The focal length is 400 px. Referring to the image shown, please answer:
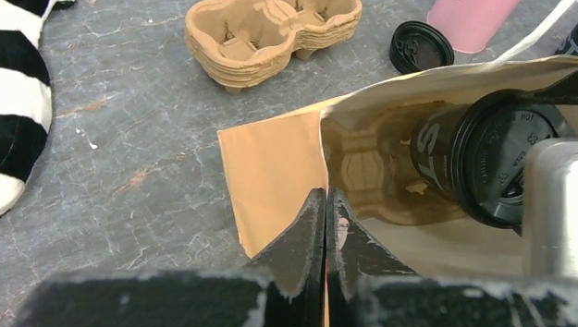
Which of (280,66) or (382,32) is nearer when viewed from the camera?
(280,66)

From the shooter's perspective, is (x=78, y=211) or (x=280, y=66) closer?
(x=78, y=211)

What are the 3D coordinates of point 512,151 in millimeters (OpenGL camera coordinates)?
(137, 7, -230)

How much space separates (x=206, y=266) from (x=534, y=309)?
37.3 cm

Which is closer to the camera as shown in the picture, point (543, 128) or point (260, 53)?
point (543, 128)

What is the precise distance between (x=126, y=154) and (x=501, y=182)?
1.146 feet

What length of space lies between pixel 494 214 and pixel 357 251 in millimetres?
183

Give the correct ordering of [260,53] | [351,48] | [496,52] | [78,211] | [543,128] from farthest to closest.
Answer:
1. [496,52]
2. [351,48]
3. [260,53]
4. [78,211]
5. [543,128]

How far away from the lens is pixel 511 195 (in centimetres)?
23.4

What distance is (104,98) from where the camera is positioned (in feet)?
1.471

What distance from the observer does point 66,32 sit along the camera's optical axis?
48.2 centimetres

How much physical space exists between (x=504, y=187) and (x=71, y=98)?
42.5 cm

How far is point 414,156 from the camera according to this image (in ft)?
1.002

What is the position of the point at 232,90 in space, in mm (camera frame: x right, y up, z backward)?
(-61, 81, -444)

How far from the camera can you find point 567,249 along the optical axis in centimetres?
8.0

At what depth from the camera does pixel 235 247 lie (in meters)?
0.393

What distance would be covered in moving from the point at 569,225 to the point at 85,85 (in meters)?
0.476

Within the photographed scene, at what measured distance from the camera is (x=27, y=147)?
1.244ft

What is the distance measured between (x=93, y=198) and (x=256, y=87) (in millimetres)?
212

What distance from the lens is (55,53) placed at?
46.7cm

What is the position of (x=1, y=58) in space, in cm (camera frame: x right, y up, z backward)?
(-27.0, 10.0, -40.2)

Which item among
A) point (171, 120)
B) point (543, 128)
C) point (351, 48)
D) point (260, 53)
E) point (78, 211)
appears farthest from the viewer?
point (351, 48)

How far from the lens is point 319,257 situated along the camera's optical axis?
91mm
